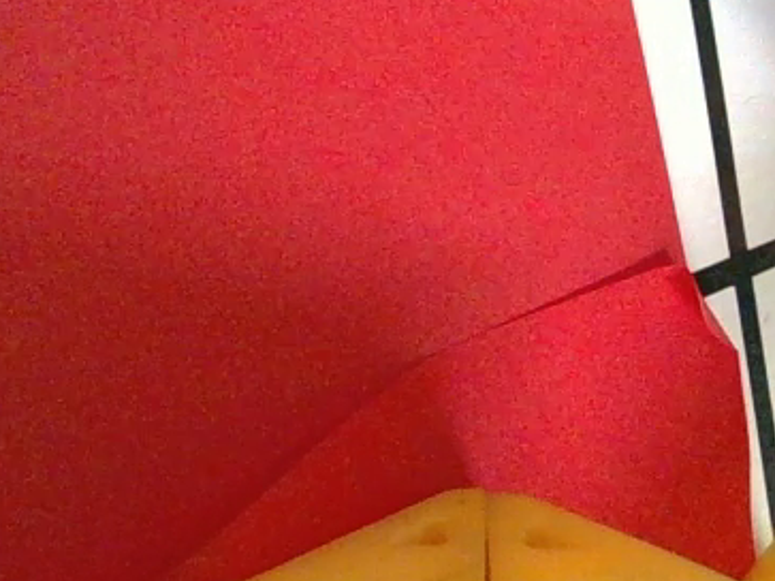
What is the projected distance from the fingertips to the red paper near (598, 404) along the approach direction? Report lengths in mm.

16 mm

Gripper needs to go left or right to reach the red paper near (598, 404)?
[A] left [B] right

[B]

